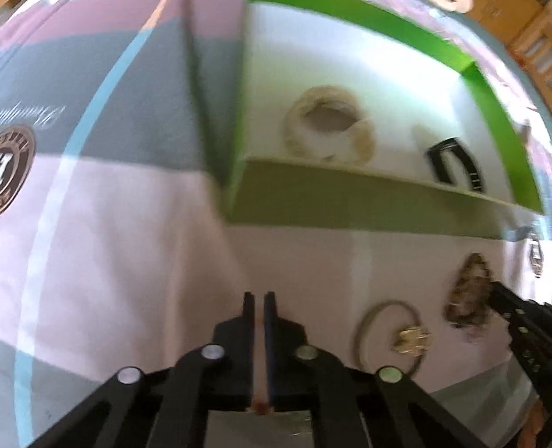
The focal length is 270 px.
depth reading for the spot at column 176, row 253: 13.9 cm
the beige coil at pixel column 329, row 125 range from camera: 18.0 cm
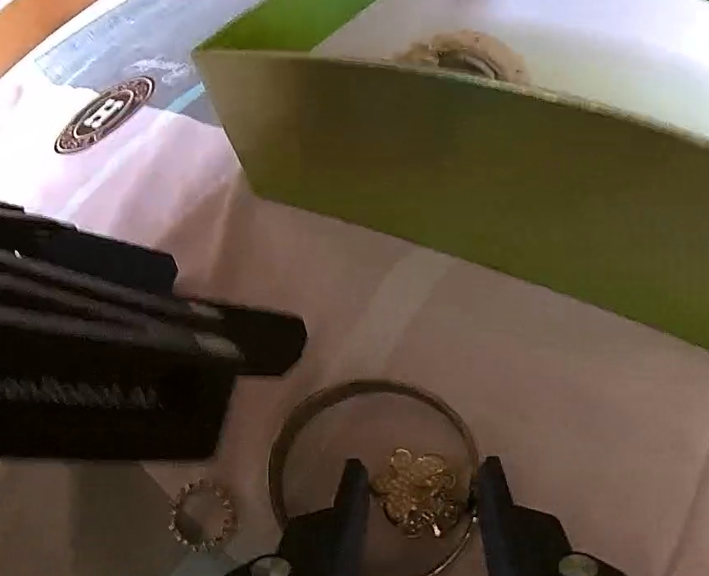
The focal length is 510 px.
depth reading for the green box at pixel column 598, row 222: 11.8 cm
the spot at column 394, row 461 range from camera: 13.0 cm
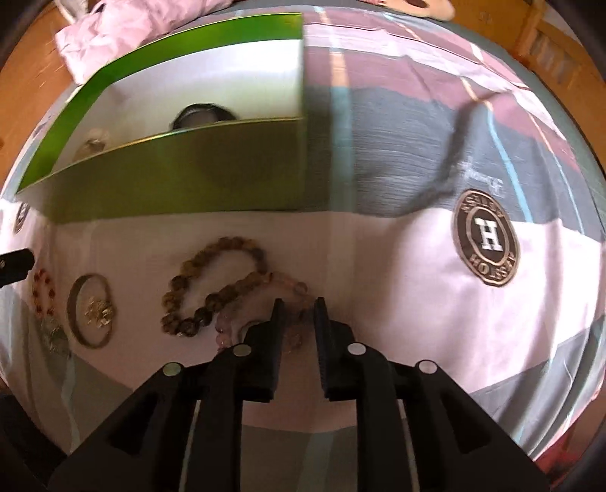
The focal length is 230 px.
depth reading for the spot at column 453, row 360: 10.8 cm
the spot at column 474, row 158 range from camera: 15.2 cm
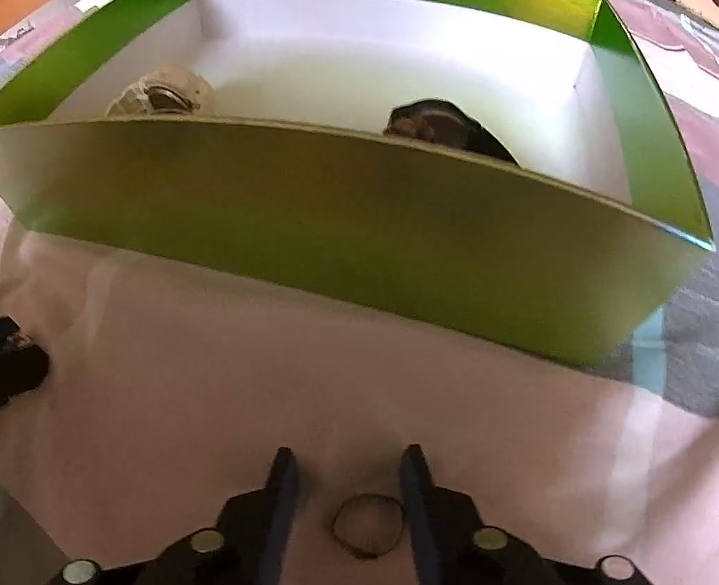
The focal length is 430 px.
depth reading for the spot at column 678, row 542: 9.8 cm
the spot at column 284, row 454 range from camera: 11.0 cm
